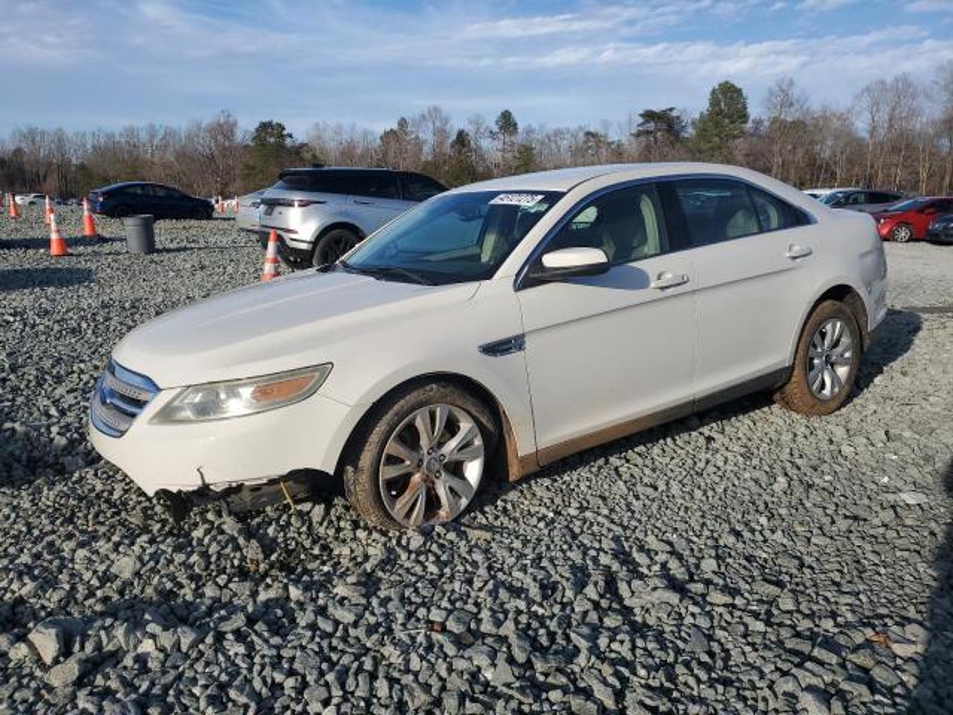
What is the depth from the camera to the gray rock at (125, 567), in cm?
324.6
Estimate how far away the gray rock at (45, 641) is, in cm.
269.1
